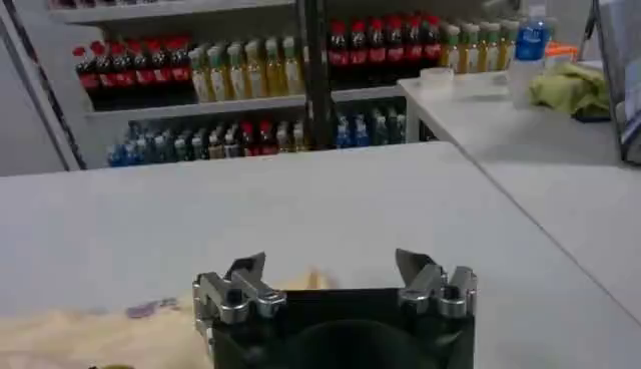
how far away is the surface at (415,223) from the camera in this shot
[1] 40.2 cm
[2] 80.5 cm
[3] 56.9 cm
1
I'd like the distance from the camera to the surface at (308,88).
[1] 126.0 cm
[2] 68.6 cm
1
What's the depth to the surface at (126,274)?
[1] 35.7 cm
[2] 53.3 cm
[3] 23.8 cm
1
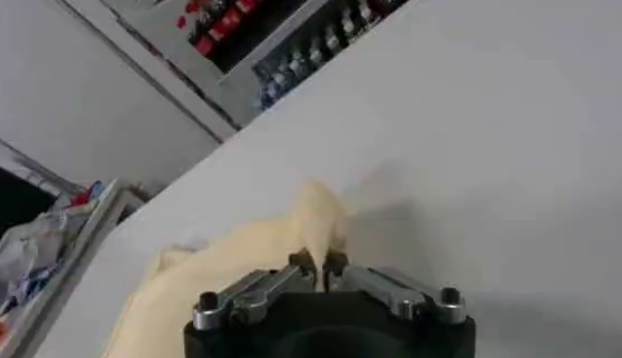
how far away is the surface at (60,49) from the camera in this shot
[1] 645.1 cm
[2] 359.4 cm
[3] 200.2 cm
3
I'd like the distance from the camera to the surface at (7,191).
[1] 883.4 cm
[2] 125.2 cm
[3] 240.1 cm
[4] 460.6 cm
2
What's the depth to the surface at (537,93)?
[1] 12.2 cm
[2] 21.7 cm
2
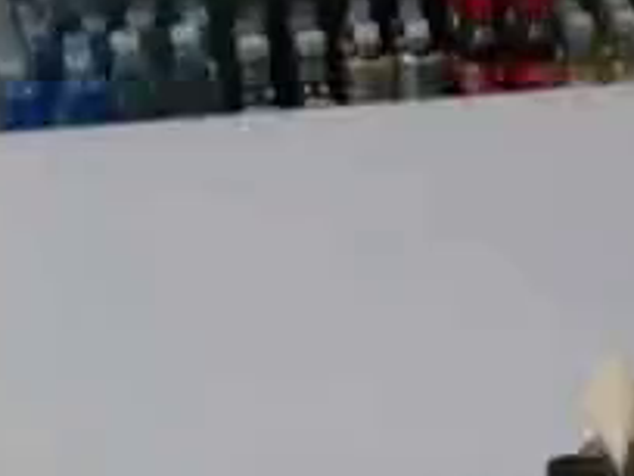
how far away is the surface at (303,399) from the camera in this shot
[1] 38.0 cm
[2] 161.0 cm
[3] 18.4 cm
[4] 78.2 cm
1
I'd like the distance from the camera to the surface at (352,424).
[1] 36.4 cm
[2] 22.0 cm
1
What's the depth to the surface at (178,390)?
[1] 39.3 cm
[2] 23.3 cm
1
